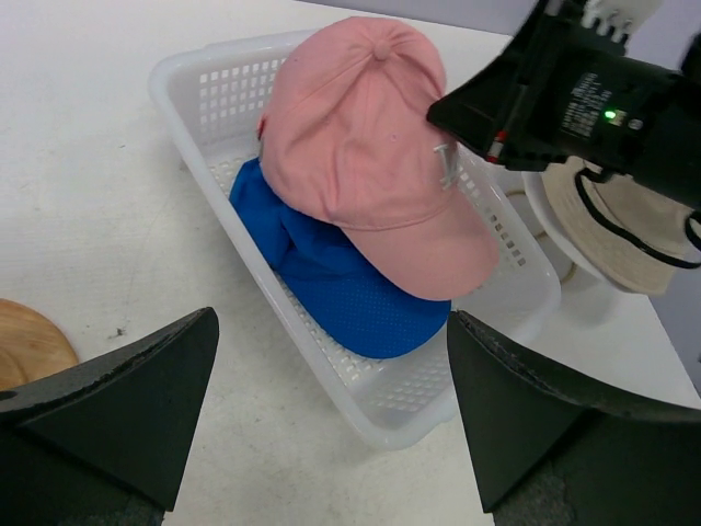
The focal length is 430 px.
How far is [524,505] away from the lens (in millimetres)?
85

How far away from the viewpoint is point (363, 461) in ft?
1.250

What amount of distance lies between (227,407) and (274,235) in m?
0.147

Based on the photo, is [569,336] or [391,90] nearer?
[391,90]

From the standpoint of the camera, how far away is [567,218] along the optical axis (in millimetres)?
409

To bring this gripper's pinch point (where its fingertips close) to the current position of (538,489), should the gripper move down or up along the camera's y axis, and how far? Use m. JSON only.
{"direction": "down", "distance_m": 0.024}

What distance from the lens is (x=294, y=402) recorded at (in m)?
0.377

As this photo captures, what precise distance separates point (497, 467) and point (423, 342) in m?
0.304

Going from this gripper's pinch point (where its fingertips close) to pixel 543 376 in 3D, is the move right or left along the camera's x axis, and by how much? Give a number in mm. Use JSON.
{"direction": "right", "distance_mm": 45}

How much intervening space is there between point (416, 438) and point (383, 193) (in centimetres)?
18.3

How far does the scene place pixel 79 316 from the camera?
0.335 m

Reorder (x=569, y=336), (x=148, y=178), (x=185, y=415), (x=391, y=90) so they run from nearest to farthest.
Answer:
1. (x=185, y=415)
2. (x=391, y=90)
3. (x=148, y=178)
4. (x=569, y=336)

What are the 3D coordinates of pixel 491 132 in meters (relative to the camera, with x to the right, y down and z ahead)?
(0.090, -0.086, 0.270)

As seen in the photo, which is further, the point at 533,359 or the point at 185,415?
the point at 185,415

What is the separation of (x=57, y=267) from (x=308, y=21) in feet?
1.446

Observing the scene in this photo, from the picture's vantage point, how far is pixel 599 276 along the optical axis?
407 millimetres

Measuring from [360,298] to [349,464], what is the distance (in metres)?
0.145

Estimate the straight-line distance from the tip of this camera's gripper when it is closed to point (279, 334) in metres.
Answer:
0.255

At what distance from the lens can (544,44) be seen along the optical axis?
23.9 cm

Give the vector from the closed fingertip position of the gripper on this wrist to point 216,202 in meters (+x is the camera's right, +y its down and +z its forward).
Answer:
(-0.088, -0.064, 0.154)

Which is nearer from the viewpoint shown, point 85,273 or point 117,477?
point 117,477

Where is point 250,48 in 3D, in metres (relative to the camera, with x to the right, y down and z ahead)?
(-0.085, -0.191, 0.372)

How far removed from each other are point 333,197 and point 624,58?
0.205m

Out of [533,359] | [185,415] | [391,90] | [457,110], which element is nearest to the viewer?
[533,359]

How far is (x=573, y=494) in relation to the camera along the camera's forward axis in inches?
2.66

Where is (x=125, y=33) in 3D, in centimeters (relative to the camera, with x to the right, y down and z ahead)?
(-23.5, -24.8, 44.9)

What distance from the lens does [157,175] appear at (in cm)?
40.5
